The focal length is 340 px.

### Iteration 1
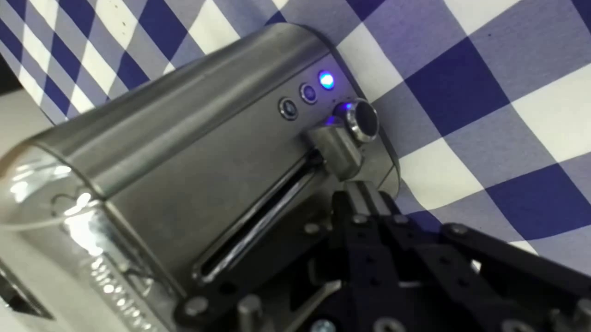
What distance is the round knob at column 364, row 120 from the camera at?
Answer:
18.3 centimeters.

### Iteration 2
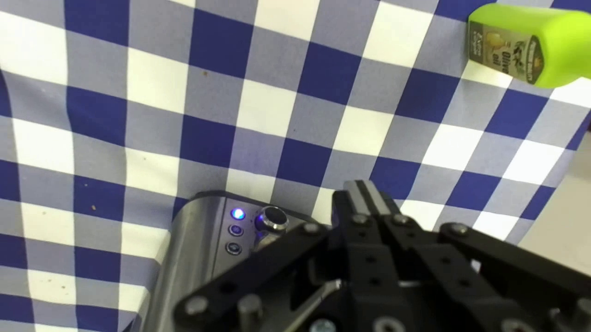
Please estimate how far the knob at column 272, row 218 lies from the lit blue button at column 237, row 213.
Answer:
3.1 centimeters.
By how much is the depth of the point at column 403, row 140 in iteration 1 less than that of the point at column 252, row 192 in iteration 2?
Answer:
9.4 centimeters.
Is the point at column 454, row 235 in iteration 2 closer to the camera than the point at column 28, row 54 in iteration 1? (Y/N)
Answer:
Y.
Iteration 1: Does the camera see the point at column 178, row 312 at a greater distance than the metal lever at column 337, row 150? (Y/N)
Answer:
N.
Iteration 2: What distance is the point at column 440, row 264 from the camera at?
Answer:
9.8 centimeters.
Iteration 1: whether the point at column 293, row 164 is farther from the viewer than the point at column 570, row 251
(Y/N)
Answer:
N.
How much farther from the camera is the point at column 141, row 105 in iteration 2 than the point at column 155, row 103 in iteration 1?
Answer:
15.2 centimeters.
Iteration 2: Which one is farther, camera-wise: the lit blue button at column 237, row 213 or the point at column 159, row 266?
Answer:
The point at column 159, row 266.
